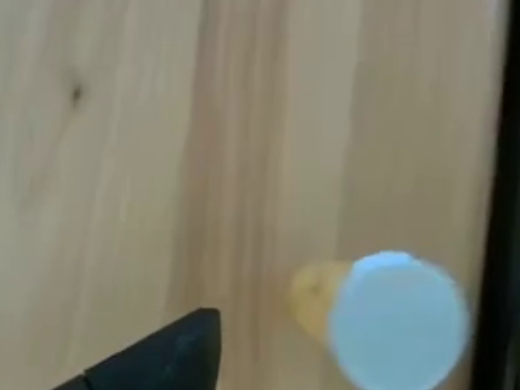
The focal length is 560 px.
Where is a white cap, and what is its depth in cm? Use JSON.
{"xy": [401, 320], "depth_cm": 10.9}
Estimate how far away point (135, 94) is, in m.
0.154
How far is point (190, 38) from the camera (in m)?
0.158
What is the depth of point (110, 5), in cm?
15.2
